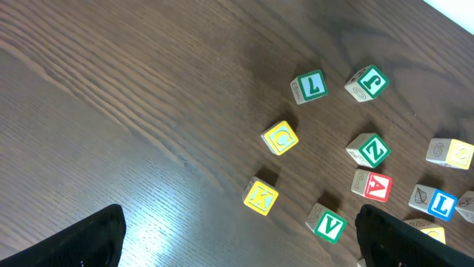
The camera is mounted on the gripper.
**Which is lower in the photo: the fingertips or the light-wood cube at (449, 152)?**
In the photo, the fingertips appear lower than the light-wood cube at (449, 152).

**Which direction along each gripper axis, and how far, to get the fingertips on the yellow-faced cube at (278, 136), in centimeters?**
Using the gripper's own axes, the move from the fingertips to the yellow-faced cube at (278, 136) is 4.5 cm to the right, 5.1 cm down and 17.3 cm forward.

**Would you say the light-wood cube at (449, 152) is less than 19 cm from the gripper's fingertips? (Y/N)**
N

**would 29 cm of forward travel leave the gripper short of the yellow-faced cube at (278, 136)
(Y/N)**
N

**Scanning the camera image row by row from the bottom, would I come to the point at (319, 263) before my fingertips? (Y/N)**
Y.

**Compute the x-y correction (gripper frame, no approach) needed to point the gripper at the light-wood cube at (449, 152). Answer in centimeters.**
The alignment correction needed for the light-wood cube at (449, 152) in the end effector's frame is 25.2 cm to the right and 7.3 cm down.

